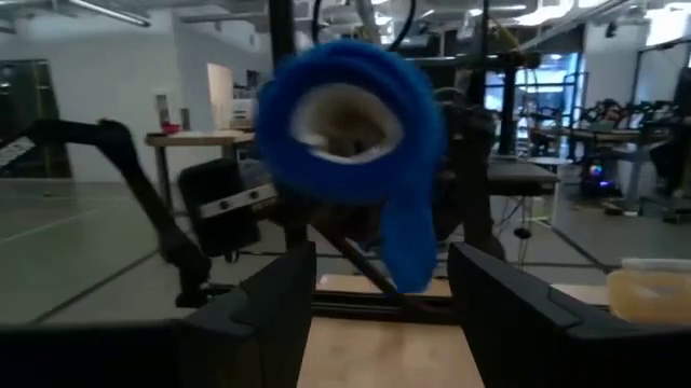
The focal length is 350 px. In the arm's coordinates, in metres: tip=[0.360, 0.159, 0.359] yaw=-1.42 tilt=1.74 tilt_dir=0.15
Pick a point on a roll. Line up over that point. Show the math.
Roll: pixel (349, 86)
Going straight down, the gripper lands at: (382, 255)
Error right in the picture ≈ -0.008 m
Error up in the picture ≈ 0.000 m
Picture right, in the arm's axes = (cos(yaw), sin(yaw)) = (cos(-1.42), sin(-1.42)) = (0.150, -0.989)
Picture up, in the arm's axes = (-sin(yaw), cos(yaw)) = (0.989, 0.150)
Move = error right × picture right + error up × picture up = -0.008 × (0.150, -0.989) + 0.000 × (0.989, 0.150) = (-0.001, 0.008) m
Target = tip + move = (0.360, 0.159) + (-0.001, 0.008) = (0.359, 0.167) m
Distance to move = √((-0.001)² + 0.008²) = 0.008 m
Lined up before moving (within 0.02 m)? 0.008 < 0.02, so yes
